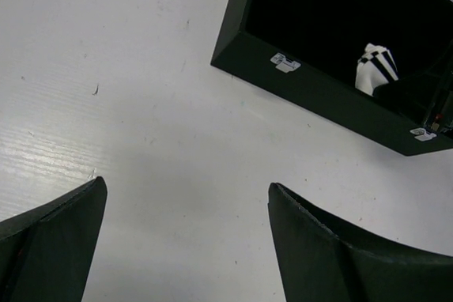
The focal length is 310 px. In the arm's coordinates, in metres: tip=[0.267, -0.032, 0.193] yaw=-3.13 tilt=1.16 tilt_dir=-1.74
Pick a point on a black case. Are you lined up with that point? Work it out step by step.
Black case: at (311, 14)
Where the gripper would land if it went straight down: (125, 208)
Gap right in the image ~ 0.218 m
Gap up in the image ~ 0.258 m
Image right, in the arm's axes = (cos(yaw), sin(yaw)) = (cos(-3.13), sin(-3.13)) = (-1.000, -0.012)
Image up, in the arm's axes = (-sin(yaw), cos(yaw)) = (0.012, -1.000)
Move = gap right * image right + gap up * image up = 0.218 * (-1.000, -0.012) + 0.258 * (0.012, -1.000) = (-0.215, -0.261) m
New position = tip + move = (0.267, -0.032) + (-0.215, -0.261) = (0.052, -0.293) m
Length of the move = sqrt((-0.215)**2 + (-0.261)**2) = 0.338 m
Lined up (within 0.02 m)? 0.338 >= 0.02, so no
